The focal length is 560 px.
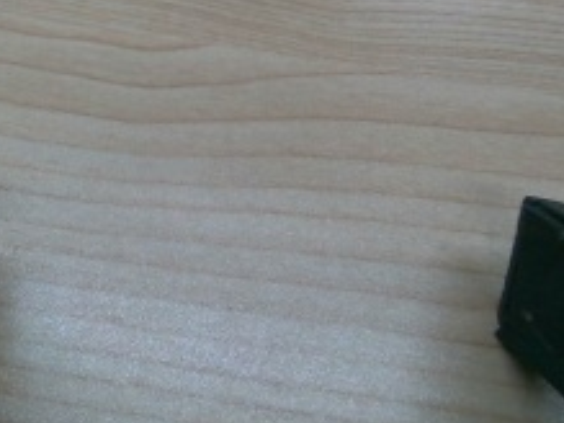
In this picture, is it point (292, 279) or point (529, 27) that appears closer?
point (292, 279)

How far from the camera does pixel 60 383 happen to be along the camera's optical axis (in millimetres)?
88

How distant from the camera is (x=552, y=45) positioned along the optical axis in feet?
0.435

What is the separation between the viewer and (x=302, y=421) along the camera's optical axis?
92 mm

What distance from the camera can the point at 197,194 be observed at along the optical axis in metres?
0.105

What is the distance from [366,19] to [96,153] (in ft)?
0.222

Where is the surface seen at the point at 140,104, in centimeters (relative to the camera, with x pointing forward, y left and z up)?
(11.1, 2.9, 2.2)

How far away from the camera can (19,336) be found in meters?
0.090

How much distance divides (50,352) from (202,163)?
0.044 metres

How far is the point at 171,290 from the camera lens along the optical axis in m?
0.097

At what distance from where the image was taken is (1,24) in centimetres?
11.4

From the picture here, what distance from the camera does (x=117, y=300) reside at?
9.5 centimetres

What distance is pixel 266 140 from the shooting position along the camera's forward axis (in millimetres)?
112

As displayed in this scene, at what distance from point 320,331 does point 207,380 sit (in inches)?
0.82

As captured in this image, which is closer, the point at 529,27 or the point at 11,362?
the point at 11,362

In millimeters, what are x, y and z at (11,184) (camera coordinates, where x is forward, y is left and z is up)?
(100, 51, 5)

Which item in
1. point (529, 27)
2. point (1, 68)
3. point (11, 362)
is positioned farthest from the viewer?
point (529, 27)

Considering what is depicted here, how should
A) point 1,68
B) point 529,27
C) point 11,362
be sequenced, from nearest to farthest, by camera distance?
point 11,362 → point 1,68 → point 529,27

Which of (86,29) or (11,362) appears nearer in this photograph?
(11,362)

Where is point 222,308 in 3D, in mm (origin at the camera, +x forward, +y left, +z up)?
(97, 10, -17)

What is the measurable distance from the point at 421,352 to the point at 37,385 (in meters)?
0.064

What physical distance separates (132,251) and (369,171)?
4.8cm

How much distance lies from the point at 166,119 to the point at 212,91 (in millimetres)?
12
